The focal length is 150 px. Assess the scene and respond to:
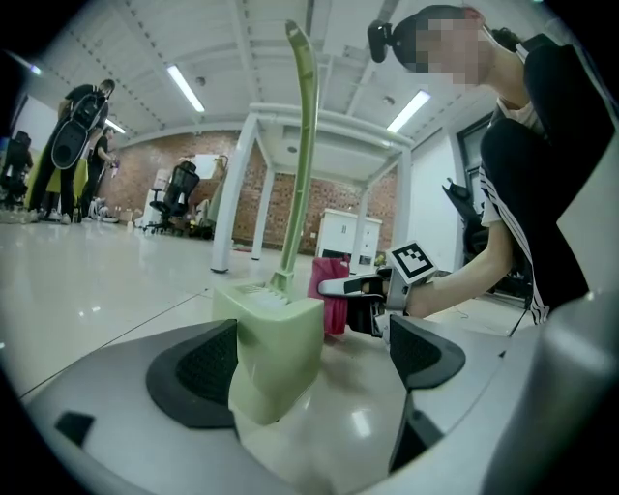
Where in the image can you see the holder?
(276, 349)

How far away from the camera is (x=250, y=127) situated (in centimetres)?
50.1

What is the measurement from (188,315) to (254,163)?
3166 millimetres

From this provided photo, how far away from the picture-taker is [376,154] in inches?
24.34

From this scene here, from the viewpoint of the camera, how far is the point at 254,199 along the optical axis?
261.7 cm

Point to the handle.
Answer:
(302,146)

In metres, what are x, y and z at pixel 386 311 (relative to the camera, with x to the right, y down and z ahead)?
(0.106, 0.096, 0.198)

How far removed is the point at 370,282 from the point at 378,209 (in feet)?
10.24

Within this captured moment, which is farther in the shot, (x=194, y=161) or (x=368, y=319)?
(x=194, y=161)

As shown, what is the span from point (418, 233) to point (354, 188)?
5.152 feet

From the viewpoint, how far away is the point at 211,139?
2.45m

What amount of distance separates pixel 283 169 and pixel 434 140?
3.15 m

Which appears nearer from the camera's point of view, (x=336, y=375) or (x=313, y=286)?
(x=336, y=375)

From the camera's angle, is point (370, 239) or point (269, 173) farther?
point (370, 239)

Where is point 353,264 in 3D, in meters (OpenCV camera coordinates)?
(0.292, 0.129, 1.109)

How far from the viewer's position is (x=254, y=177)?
8.543 ft

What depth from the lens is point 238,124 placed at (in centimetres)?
249.3

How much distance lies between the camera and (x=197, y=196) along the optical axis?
2.43 m

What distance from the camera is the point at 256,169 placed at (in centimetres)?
260.6
